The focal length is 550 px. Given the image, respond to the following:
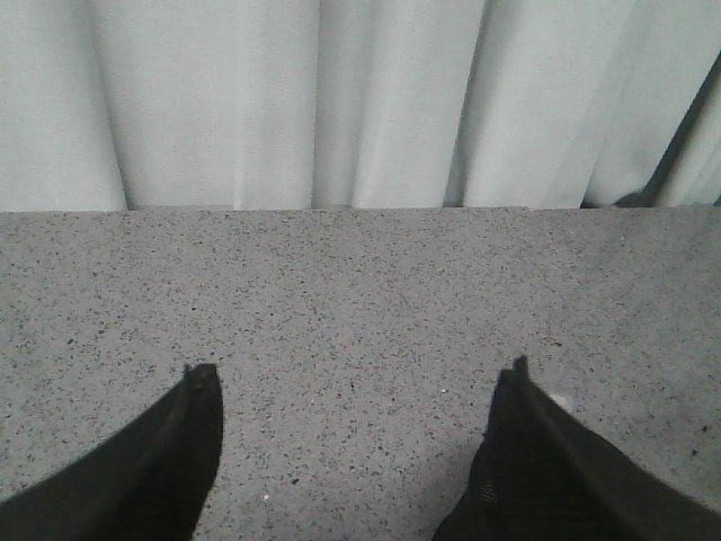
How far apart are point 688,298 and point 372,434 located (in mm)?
331

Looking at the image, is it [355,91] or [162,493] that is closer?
[162,493]

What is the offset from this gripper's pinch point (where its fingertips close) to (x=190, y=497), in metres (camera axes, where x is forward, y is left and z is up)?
(-0.022, 0.028, -0.009)

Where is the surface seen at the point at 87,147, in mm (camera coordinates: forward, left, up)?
(423, 207, 76)

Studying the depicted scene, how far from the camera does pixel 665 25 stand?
487mm

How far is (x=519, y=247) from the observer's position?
1.703 ft

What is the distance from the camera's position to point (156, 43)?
16.01 inches

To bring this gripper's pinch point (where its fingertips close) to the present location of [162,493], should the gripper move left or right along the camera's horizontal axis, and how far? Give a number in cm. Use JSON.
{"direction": "left", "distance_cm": 2.8}

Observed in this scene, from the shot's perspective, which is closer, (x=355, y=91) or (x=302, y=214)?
(x=355, y=91)

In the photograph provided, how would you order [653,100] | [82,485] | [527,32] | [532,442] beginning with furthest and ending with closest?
[653,100], [527,32], [532,442], [82,485]

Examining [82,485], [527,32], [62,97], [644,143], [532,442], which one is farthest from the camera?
[644,143]

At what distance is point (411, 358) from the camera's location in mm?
409

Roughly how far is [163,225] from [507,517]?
41.3 cm

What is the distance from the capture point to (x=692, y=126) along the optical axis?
0.58 meters

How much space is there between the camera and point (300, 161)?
0.47 meters

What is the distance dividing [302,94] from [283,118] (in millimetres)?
24

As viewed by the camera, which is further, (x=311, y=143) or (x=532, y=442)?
(x=311, y=143)

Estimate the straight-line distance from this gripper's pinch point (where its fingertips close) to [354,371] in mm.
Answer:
281

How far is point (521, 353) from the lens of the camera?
1.408 ft

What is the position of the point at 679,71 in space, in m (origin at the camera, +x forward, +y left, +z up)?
(0.524, -0.298, 0.165)

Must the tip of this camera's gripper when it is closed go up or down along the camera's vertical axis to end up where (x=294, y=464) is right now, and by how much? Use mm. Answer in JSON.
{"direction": "down", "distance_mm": 98}

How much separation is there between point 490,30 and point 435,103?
2.93 inches

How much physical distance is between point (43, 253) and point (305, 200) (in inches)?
8.32

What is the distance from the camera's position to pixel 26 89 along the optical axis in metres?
0.38

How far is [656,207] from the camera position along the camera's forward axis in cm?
60.5

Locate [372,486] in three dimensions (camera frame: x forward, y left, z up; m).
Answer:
(0.336, -0.007, -0.143)

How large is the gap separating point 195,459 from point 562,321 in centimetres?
41.4
